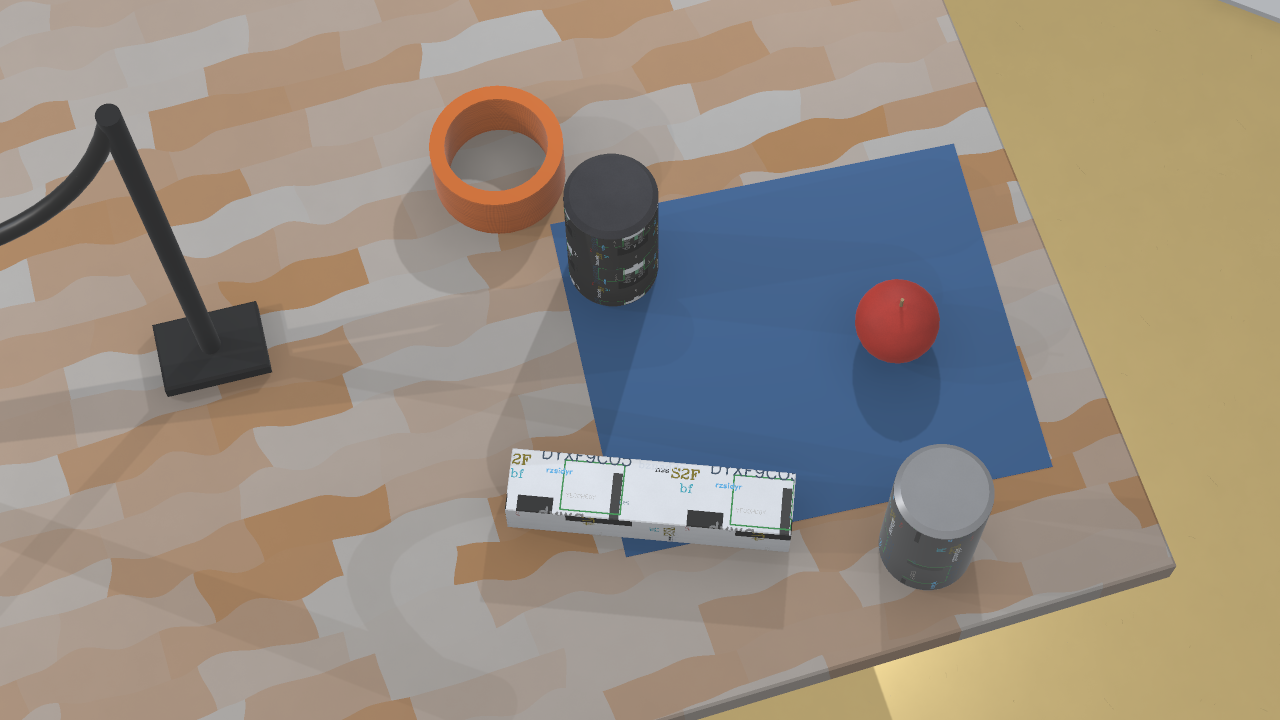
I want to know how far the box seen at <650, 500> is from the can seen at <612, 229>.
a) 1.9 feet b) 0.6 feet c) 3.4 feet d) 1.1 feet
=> b
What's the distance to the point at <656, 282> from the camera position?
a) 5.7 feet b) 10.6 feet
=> a
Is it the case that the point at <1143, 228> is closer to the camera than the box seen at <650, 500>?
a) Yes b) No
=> b
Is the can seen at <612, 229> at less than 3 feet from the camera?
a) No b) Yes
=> a
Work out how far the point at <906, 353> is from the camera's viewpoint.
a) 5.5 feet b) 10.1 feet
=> a
